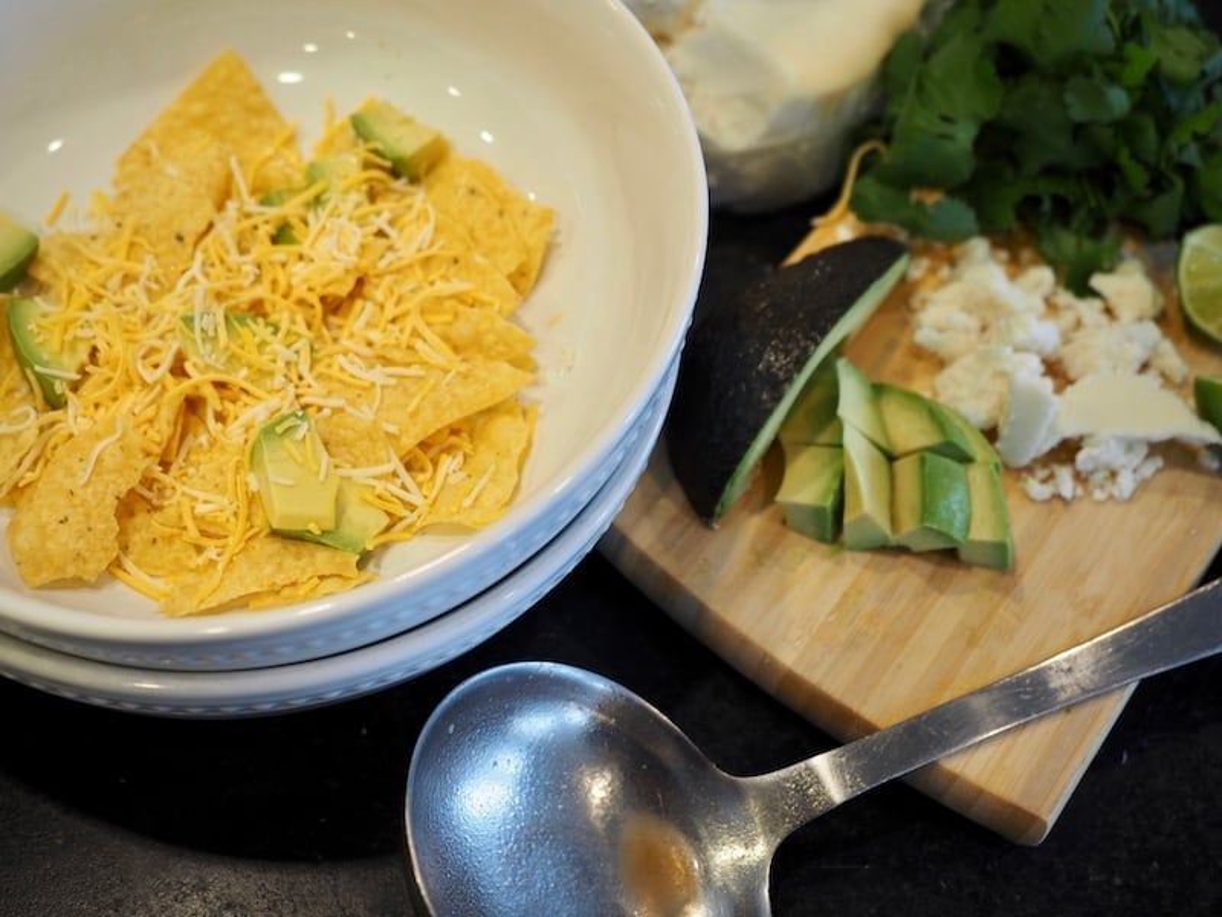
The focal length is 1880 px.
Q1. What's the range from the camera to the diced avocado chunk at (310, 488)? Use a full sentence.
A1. In camera coordinates, the diced avocado chunk at (310, 488) has a depth of 46.6 centimetres.

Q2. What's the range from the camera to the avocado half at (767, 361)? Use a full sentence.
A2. In camera coordinates, the avocado half at (767, 361) has a depth of 51.7 centimetres.

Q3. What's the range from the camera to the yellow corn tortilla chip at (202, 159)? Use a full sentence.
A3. In camera coordinates, the yellow corn tortilla chip at (202, 159) has a depth of 53.0 centimetres.

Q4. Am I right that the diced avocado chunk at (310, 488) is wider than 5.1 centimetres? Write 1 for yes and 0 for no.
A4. 0

